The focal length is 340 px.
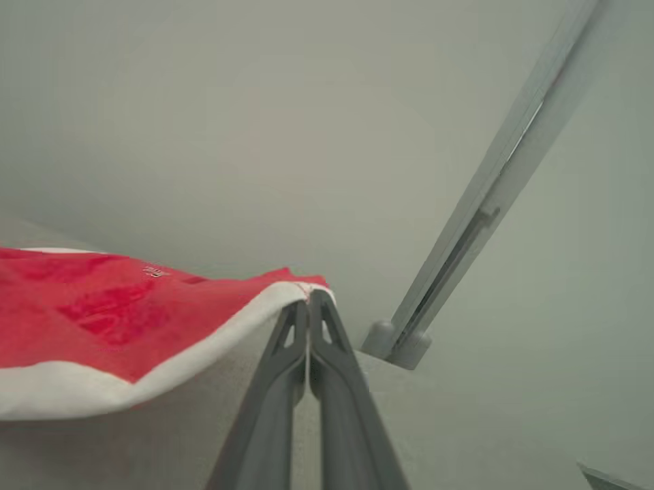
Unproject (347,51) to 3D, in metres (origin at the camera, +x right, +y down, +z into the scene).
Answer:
(0.025, -0.254, 0.465)

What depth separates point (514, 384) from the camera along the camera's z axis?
60.3 centimetres

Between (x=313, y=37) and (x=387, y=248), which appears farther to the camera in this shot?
(x=387, y=248)

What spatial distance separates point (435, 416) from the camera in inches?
12.95

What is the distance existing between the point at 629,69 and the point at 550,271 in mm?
265

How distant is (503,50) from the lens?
1.420 ft

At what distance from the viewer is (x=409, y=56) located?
0.454 metres

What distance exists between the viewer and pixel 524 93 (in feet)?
1.463

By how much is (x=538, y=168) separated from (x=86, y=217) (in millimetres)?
758

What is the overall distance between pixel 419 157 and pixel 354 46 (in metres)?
0.169

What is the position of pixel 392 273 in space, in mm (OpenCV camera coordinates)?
(108, 48, 568)

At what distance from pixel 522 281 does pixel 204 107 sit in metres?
0.557

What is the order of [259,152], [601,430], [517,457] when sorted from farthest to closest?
[601,430], [259,152], [517,457]

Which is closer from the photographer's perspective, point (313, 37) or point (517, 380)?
point (313, 37)

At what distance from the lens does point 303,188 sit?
0.544 meters

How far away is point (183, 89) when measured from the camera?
520mm

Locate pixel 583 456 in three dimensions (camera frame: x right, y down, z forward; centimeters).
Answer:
(49.8, 40.9, 63.5)

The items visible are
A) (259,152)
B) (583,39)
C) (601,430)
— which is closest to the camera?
(583,39)

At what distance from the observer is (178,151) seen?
22.04 inches

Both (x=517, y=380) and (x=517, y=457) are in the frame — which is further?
(x=517, y=380)

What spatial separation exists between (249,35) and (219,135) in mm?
144

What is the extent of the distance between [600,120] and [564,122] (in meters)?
0.039

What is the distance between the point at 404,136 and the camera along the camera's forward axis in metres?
0.490
